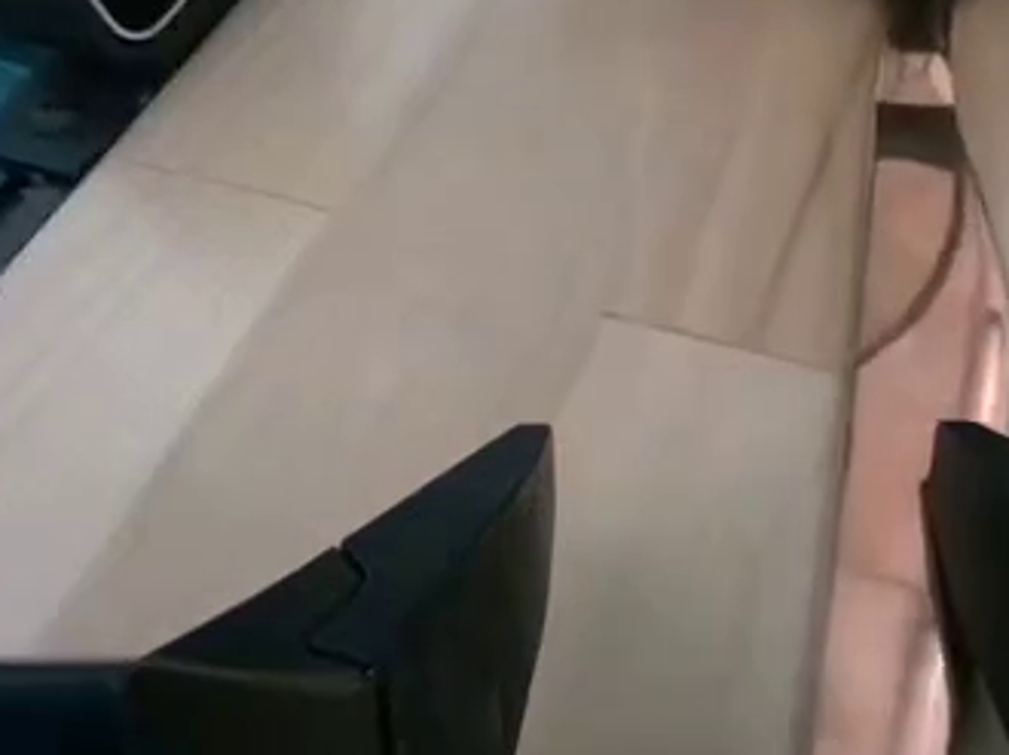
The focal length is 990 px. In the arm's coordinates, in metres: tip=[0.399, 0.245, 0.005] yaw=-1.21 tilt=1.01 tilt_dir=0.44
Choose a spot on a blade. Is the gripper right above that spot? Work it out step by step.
Blade: pixel (906, 472)
Where the gripper would land: (747, 502)
Error right in the image ~ 0.018 m
Error up in the image ~ 0.003 m
Image right, in the arm's axes = (cos(yaw), sin(yaw)) = (cos(-1.21), sin(-1.21)) = (0.353, -0.936)
Image up, in the arm's axes = (-sin(yaw), cos(yaw)) = (0.936, 0.353)
Move = error right * image right + error up * image up = 0.018 * (0.353, -0.936) + 0.003 * (0.936, 0.353) = (0.009, -0.016) m
Target = tip + move = (0.399, 0.245) + (0.009, -0.016) = (0.408, 0.229) m
Distance to move = sqrt(0.009**2 + (-0.016)**2) = 0.018 m
Lined up (within 0.02 m)? 0.018 < 0.02, so yes
